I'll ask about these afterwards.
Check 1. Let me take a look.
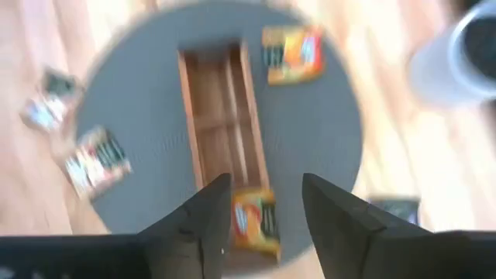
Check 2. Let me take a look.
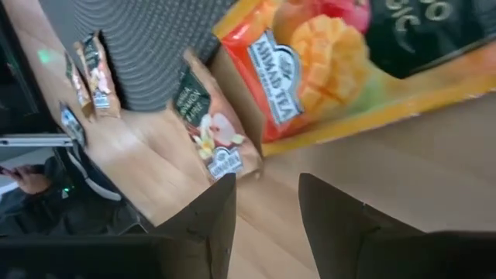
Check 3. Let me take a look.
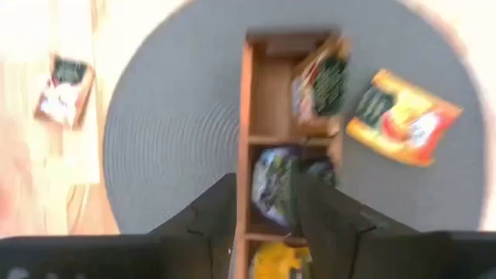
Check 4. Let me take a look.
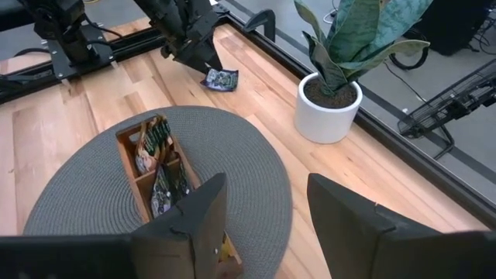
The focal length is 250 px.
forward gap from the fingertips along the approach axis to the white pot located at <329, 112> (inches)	10.0
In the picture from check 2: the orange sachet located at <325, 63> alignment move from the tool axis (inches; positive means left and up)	-0.6, +2.0
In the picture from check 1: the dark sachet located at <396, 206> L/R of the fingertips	right
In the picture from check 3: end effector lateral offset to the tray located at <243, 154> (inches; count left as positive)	+0.5
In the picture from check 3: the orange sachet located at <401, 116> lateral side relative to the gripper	right
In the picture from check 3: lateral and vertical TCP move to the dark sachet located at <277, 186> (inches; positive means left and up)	-0.5, -1.7
